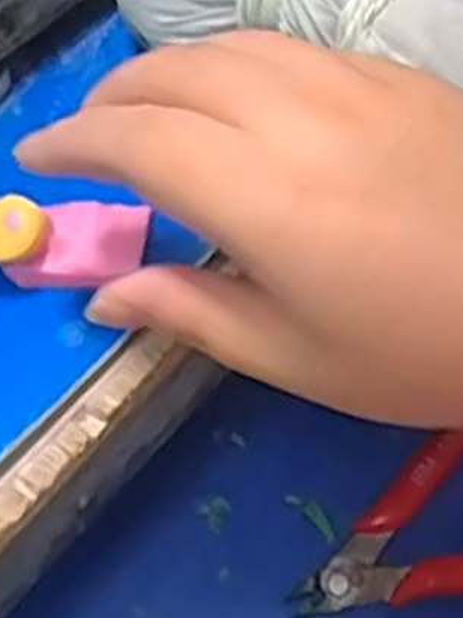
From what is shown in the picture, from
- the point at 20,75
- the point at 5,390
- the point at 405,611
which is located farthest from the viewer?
the point at 405,611

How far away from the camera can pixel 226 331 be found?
22.9 cm

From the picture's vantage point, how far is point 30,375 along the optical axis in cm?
27.8

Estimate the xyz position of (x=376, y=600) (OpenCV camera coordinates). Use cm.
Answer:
(5.2, 10.2, 37.7)

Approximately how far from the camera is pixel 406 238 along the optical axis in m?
0.198

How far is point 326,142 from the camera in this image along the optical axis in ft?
0.679

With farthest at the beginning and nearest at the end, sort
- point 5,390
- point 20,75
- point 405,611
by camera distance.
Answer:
point 405,611 > point 20,75 > point 5,390

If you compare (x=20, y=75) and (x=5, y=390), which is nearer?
(x=5, y=390)

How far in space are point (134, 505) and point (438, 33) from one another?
210 millimetres

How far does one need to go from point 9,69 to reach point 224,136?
0.149 m

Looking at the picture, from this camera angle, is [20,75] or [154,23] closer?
[154,23]

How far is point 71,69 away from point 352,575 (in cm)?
20.1

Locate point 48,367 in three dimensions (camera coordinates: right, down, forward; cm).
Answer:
(-4.6, 1.4, 27.7)

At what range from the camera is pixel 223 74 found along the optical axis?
0.222 m

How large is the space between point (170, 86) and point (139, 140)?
17mm

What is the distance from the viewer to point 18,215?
0.283 meters

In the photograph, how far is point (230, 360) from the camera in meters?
0.231

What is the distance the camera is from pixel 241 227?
204mm

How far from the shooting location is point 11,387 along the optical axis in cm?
27.7

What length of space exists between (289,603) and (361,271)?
21.2 centimetres

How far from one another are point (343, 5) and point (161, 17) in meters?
0.056

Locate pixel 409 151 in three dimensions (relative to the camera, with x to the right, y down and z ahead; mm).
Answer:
(36, -32, 208)
